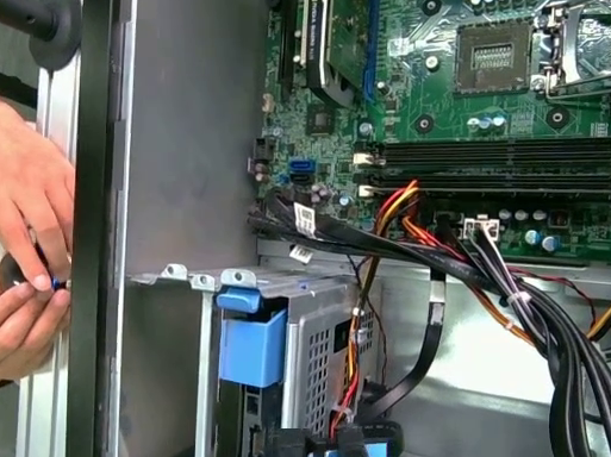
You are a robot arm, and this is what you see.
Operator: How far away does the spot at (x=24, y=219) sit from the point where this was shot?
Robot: 16.3 in
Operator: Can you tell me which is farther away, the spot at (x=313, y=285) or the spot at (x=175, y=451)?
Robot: the spot at (x=175, y=451)
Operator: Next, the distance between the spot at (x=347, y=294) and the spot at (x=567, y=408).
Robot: 4.6 in
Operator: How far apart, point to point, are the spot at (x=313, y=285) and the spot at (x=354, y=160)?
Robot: 4.1 in
